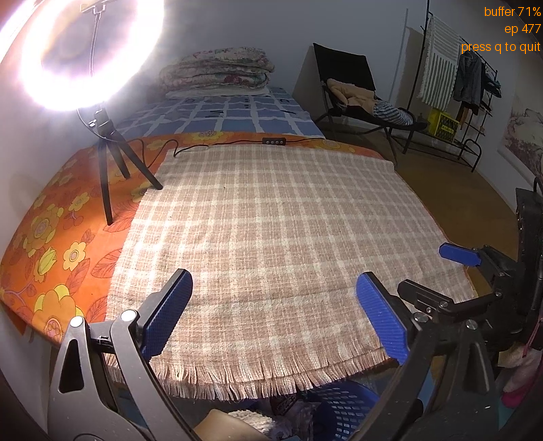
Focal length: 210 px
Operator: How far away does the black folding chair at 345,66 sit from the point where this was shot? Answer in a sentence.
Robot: The black folding chair at 345,66 sits about 136.8 centimetres away.
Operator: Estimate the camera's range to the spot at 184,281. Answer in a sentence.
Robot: The camera is 9.7 centimetres from the spot at 184,281.
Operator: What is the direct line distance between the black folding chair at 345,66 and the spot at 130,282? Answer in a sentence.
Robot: My estimate is 194.9 centimetres.
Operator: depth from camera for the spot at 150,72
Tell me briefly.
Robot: Estimated at 96.0 centimetres.
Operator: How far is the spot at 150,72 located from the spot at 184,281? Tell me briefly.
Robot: Roughly 149.8 centimetres.
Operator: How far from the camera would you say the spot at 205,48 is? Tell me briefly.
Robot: About 123.3 centimetres from the camera.
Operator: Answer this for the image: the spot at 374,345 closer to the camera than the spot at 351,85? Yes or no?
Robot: Yes.
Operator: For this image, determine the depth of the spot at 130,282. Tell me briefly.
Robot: Depth: 23.4 centimetres.
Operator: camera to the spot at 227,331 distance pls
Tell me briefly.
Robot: Roughly 21.4 centimetres.
